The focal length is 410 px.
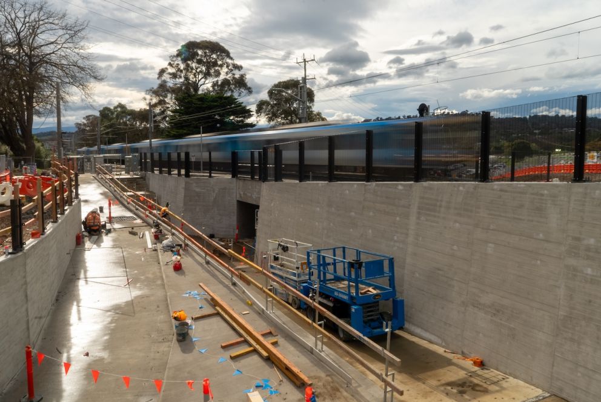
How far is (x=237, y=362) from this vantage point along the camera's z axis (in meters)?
7.23

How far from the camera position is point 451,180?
1049 centimetres

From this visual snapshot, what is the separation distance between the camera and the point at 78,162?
1767 inches

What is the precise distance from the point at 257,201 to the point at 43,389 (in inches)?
618

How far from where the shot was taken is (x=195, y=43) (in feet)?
194

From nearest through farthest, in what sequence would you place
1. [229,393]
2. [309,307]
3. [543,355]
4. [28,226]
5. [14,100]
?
[229,393] → [543,355] → [28,226] → [309,307] → [14,100]

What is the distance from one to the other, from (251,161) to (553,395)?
17121mm

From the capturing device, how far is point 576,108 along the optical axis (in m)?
8.05

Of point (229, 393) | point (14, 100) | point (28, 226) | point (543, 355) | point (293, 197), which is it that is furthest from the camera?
point (14, 100)

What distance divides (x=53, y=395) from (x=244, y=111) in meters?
50.9

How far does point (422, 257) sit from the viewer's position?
10.8 metres

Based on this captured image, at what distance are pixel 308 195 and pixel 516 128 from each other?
856 cm

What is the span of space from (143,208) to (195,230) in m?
8.29

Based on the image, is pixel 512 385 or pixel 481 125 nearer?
pixel 512 385

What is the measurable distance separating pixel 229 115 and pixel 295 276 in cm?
4387

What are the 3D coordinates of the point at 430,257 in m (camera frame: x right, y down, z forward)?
(3.33, 1.46, 10.52)

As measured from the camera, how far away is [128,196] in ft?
84.8

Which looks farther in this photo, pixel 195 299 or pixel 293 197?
pixel 293 197

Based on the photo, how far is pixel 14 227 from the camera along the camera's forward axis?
741 centimetres

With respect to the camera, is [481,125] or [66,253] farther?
[66,253]

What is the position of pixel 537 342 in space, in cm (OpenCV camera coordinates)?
(453, 270, 785)

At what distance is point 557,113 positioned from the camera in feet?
27.7

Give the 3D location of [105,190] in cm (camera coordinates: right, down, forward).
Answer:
(-1391, -73, 2920)
